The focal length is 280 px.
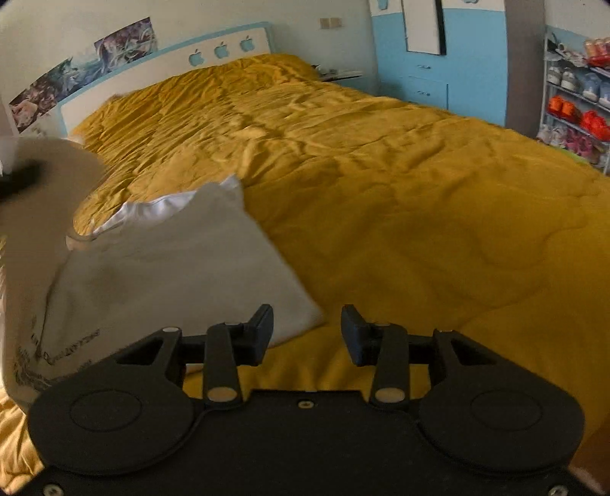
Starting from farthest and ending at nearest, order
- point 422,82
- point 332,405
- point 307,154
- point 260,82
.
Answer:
point 422,82, point 260,82, point 307,154, point 332,405

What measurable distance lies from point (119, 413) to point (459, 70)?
1685 mm

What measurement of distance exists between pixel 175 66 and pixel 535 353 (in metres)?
1.93

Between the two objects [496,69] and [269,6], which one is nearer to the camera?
[496,69]

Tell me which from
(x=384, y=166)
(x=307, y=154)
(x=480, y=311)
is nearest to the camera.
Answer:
(x=480, y=311)

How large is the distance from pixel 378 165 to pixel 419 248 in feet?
0.57

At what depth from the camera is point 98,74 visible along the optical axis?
1184 millimetres

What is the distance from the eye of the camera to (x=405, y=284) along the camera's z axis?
0.565ft

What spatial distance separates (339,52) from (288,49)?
1.220 ft

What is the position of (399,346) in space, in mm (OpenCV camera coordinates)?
(28, 30, 77)

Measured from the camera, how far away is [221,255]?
24.0 cm

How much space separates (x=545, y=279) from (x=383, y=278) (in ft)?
0.37

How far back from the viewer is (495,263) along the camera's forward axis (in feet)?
0.54

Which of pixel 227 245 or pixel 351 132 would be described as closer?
pixel 227 245

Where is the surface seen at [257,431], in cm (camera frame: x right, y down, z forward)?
(-0.9, 3.6, 4.6)

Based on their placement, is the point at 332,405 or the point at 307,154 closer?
the point at 332,405

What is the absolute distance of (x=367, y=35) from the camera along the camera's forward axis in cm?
161.8

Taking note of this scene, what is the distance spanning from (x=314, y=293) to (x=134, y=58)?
1.92 meters

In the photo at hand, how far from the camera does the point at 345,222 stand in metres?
0.24

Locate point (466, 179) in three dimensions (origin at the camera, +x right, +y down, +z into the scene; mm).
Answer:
(166, -67, 252)

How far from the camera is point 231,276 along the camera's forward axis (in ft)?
0.71

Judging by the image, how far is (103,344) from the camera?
172mm

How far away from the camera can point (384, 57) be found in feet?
5.41
